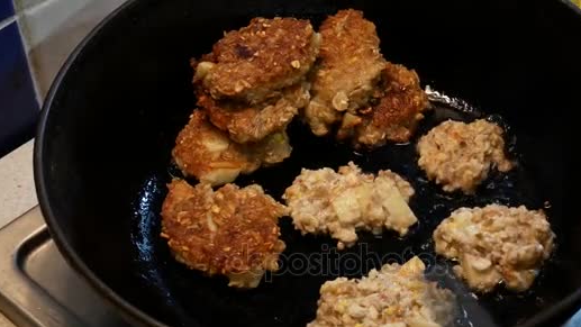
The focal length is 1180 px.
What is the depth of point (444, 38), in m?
0.643
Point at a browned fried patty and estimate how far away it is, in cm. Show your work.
Position in the image: (260, 58)
Opposite edges: (196, 82), (318, 35)
Size in pixels = sqrt((318 - 196)^2 + (82 - 35)^2) = 131 px
Real size ≈ 6.6 cm
Distance from the camera = focal length * real size / size in pixels = 1180 * 6.6 / 131 = 59.5 cm
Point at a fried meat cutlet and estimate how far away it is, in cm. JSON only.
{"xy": [382, 315], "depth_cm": 52.8}
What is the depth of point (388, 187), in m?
0.590
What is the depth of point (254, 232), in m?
0.569
